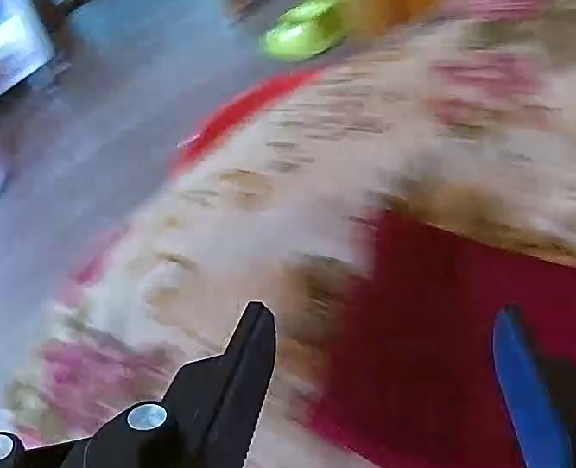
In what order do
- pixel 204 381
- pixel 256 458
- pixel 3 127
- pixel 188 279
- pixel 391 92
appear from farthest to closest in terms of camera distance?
pixel 3 127 > pixel 391 92 > pixel 188 279 > pixel 256 458 > pixel 204 381

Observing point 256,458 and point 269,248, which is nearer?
point 256,458

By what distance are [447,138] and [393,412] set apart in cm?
12.2

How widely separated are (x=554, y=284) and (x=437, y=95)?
0.345ft

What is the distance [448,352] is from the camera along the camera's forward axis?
18.6 centimetres

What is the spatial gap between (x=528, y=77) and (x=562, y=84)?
0.02m

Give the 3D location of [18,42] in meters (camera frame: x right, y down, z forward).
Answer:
(-0.802, -0.518, 1.328)

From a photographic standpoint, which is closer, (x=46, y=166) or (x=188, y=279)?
(x=188, y=279)

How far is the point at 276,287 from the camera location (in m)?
0.21

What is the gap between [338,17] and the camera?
3.777ft

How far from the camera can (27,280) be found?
3.388 ft

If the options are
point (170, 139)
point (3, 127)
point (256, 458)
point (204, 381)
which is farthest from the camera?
point (3, 127)

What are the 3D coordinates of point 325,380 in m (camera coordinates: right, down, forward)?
(0.013, 0.053, 0.189)

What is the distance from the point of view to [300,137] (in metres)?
0.23

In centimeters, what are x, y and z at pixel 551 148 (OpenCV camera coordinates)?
(12.1, -3.9, 22.3)

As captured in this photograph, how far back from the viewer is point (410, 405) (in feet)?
0.58

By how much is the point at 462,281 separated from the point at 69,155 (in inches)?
47.56

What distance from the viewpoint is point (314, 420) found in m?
0.18

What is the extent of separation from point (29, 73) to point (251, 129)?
1468 millimetres

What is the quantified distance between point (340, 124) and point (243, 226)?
6.4 centimetres

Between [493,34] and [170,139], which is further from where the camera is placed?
[170,139]

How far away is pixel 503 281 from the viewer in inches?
7.71

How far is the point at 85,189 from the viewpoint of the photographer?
1.14 metres
